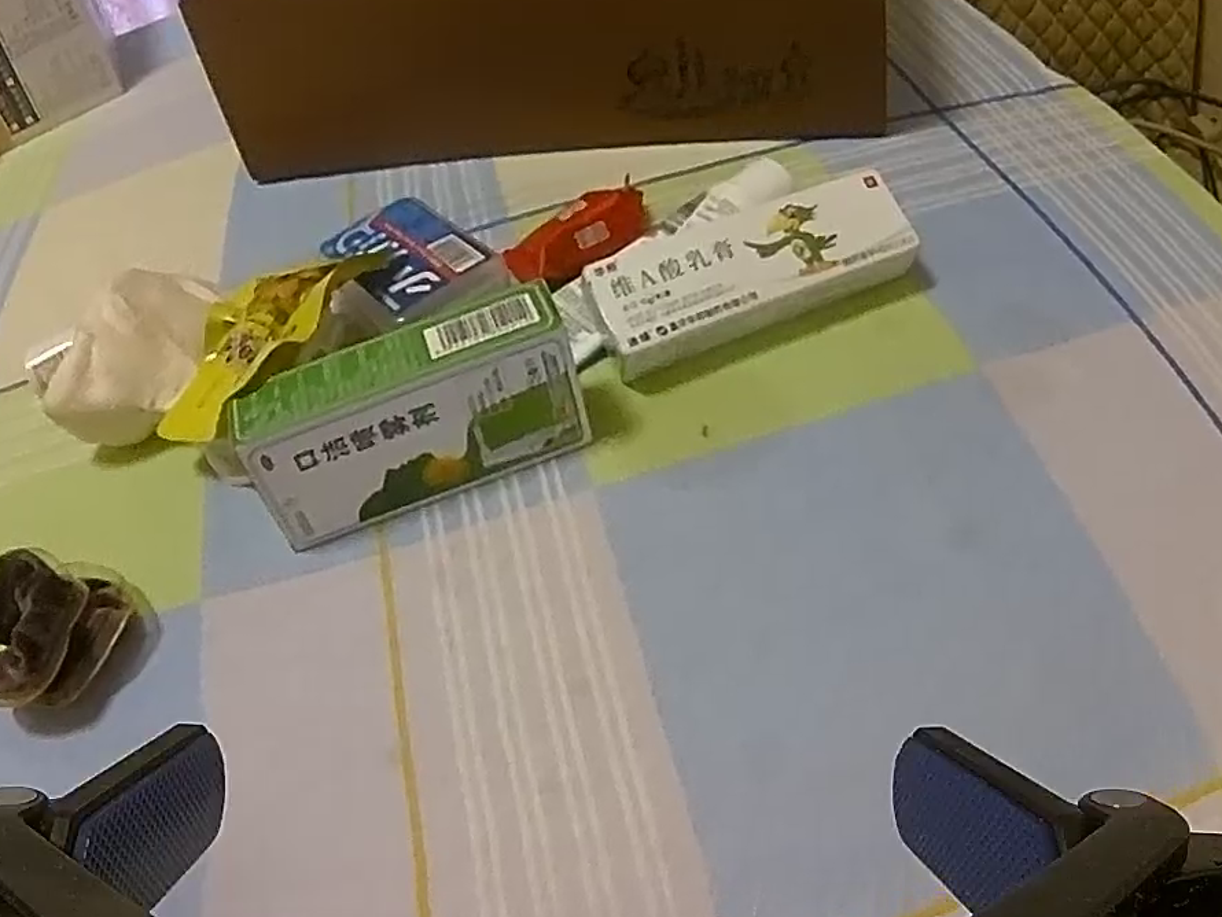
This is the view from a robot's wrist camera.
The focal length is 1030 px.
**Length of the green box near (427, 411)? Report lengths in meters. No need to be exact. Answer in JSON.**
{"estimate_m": 0.11}

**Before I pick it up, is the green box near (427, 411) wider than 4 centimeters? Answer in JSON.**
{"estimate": true}

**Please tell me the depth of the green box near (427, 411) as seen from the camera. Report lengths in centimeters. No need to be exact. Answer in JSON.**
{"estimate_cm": 34}

